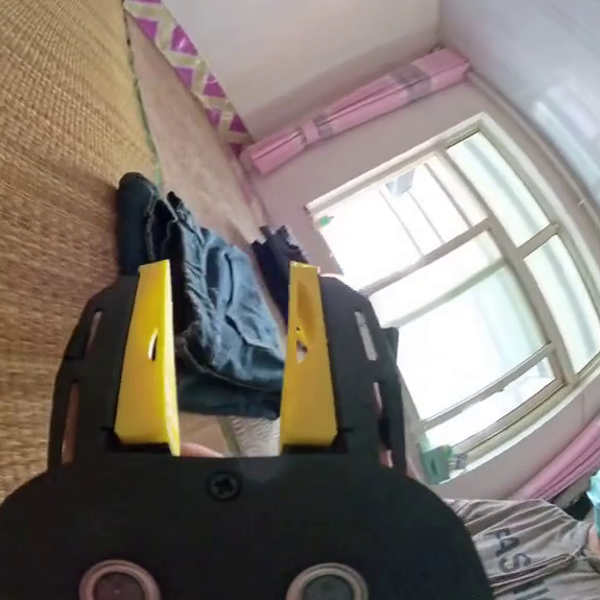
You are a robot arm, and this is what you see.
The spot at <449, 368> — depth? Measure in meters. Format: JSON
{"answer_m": 2.34}

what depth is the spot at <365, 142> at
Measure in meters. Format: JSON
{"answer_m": 2.60}

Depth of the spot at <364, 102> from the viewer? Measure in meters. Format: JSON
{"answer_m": 2.42}

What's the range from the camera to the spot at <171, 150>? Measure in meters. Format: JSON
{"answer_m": 0.70}

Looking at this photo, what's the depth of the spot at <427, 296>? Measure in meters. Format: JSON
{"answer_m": 2.49}

